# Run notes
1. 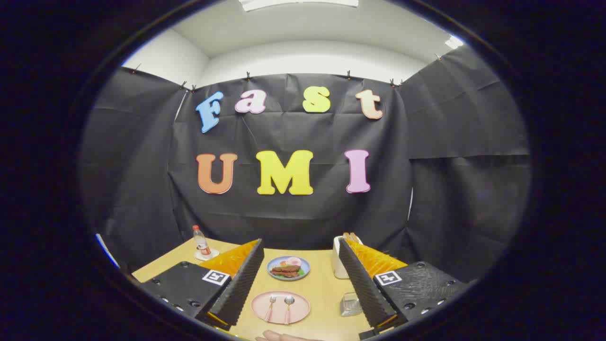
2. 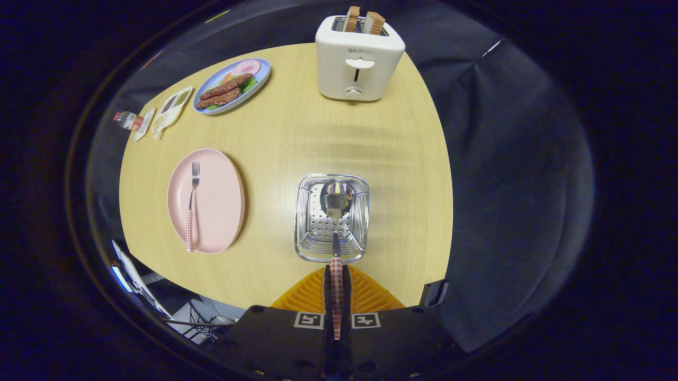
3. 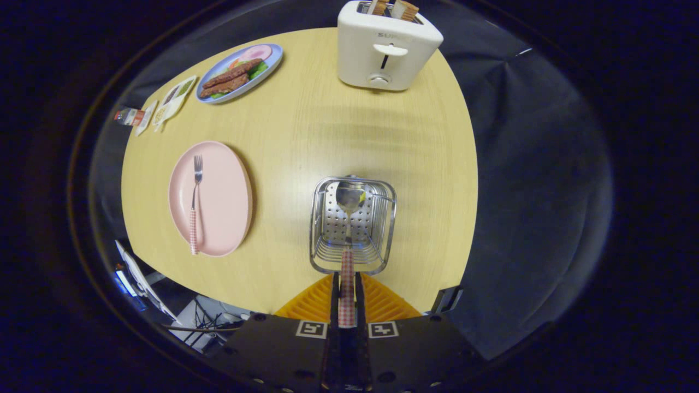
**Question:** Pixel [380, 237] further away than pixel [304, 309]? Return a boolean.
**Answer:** true

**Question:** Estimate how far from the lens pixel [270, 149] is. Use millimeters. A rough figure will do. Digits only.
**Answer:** 241

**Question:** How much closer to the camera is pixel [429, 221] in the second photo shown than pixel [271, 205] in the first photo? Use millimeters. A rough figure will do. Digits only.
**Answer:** 622

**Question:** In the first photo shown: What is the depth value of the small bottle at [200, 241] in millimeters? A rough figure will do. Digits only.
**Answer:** 537

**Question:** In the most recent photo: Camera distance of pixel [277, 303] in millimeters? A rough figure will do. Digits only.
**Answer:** 261

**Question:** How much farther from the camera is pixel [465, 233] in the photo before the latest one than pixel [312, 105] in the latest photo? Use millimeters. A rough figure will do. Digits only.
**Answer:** 259

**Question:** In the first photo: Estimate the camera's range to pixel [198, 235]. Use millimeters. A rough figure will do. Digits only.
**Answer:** 536

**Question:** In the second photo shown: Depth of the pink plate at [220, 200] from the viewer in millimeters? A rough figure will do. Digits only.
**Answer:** 249

